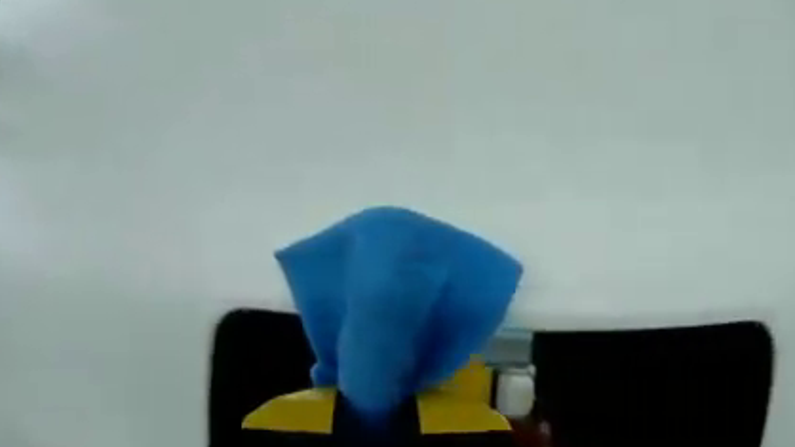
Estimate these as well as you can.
Q1. Wider than 26 mm? I mean the soft blue cleaning cloth.
A1. yes

Q2. Please tell me the depth of the soft blue cleaning cloth as seen from the camera. Measure in millimeters.
A2. about 101 mm

